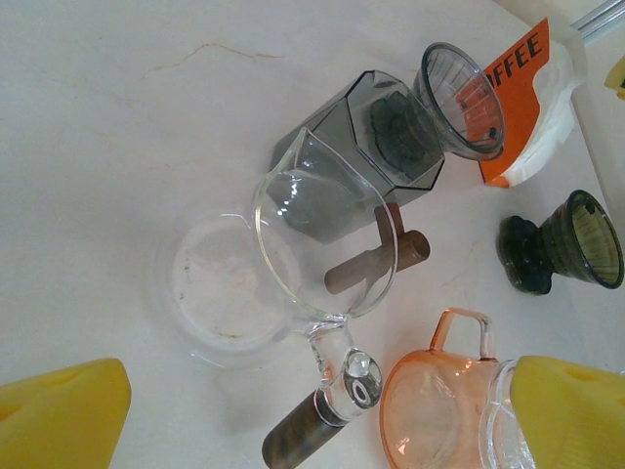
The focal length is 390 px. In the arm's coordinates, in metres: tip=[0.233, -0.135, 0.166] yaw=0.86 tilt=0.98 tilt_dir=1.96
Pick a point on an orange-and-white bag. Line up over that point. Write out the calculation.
Orange-and-white bag: at (522, 103)
Where the gripper would land: (165, 384)
Gap right in the picture ≈ 0.311 m
Gap up in the picture ≈ 0.277 m
Picture right, in the arm's axes = (cos(yaw), sin(yaw)) = (cos(0.86), sin(0.86)) = (0.652, 0.758)
Picture up, in the arm's axes = (-sin(yaw), cos(yaw)) = (-0.758, 0.652)
Move = gap right × picture right + gap up × picture up = 0.311 × (0.652, 0.758) + 0.277 × (-0.758, 0.652) = (-0.007, 0.416) m
New position = tip + move = (0.233, -0.135) + (-0.007, 0.416) = (0.226, 0.281) m
Length of the move = √((-0.007)² + 0.416²) = 0.416 m
Lined up before the move (within 0.02 m)? 0.416 ≥ 0.02, so no
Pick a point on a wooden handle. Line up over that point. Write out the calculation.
Wooden handle: at (356, 271)
Where the gripper would land: (165, 384)
Gap right in the picture ≈ 0.098 m
Gap up in the picture ≈ 0.067 m
Picture right, in the arm's axes = (cos(yaw), sin(yaw)) = (cos(0.86), sin(0.86)) = (0.652, 0.758)
Picture up, in the arm's axes = (-sin(yaw), cos(yaw)) = (-0.758, 0.652)
Move = gap right × picture right + gap up × picture up = 0.098 × (0.652, 0.758) + 0.067 × (-0.758, 0.652) = (0.013, 0.118) m
New position = tip + move = (0.233, -0.135) + (0.013, 0.118) = (0.246, -0.017) m
Length of the move = √(0.013² + 0.118²) = 0.119 m
Lined up before the move (within 0.02 m)? 0.119 ≥ 0.02, so no
